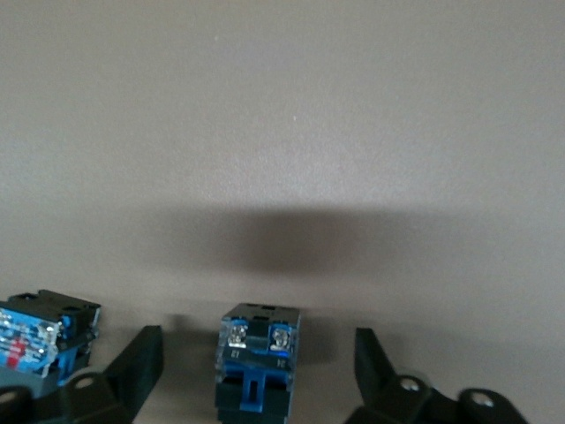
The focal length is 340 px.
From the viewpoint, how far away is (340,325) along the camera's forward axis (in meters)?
0.159

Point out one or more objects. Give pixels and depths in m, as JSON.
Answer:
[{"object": "blue base block", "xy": [259, 353], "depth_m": 0.131}]

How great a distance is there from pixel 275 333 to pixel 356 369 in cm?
4.1

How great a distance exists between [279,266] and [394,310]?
5.7 cm

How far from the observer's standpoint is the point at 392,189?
156 mm

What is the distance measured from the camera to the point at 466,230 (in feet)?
0.505

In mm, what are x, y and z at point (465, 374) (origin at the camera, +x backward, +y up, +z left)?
(-155, -74, -83)

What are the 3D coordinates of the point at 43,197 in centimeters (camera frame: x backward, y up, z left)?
(-16.9, 0.8, 12.1)

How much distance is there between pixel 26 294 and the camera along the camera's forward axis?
159 mm

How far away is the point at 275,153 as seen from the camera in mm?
160

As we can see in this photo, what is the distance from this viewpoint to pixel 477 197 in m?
0.153

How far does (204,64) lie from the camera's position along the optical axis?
6.37 inches

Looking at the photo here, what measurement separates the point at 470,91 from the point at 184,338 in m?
0.176

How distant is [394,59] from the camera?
15.5 cm

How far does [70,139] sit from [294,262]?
0.414 ft
